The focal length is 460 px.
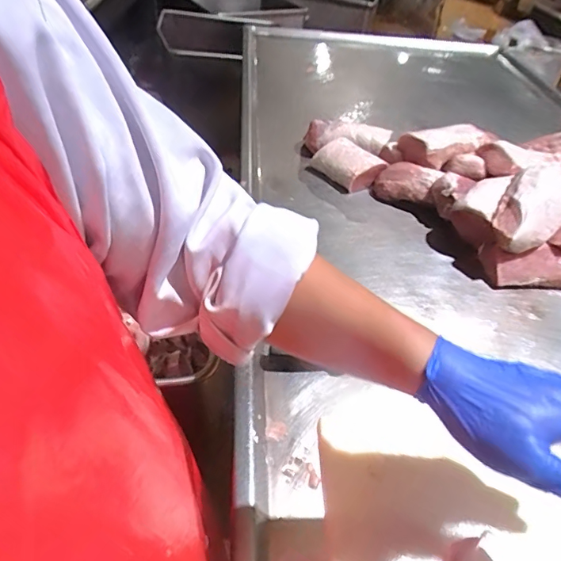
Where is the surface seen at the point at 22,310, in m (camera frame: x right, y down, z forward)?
(-0.112, 0.013, 0.197)

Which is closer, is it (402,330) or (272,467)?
(402,330)

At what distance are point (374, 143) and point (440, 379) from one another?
0.959 m

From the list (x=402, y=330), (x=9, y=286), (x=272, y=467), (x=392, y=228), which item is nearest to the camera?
(x=9, y=286)

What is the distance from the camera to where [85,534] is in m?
0.215

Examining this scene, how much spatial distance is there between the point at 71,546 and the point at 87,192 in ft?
0.601

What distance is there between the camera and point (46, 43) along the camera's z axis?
21.7cm

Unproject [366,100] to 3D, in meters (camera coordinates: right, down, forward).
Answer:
(0.284, -0.596, 1.505)

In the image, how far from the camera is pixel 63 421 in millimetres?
210

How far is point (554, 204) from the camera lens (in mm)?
864

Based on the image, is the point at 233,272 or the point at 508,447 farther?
the point at 233,272

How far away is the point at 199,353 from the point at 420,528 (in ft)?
3.544

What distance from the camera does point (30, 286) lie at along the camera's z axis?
0.661 feet

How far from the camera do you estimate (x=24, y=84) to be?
0.681ft

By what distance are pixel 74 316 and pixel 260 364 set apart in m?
0.493

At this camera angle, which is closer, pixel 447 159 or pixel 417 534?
pixel 417 534

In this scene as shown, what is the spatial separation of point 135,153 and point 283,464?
17.76 inches

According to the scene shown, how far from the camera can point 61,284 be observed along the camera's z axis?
0.221m

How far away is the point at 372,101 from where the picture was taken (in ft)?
5.006

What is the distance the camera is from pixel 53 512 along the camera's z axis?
19.8cm

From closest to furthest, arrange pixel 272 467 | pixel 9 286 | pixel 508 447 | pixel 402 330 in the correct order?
pixel 9 286 → pixel 508 447 → pixel 402 330 → pixel 272 467

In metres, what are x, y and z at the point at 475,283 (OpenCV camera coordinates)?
(0.374, 0.005, 0.875)

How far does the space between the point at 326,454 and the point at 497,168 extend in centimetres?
80.6
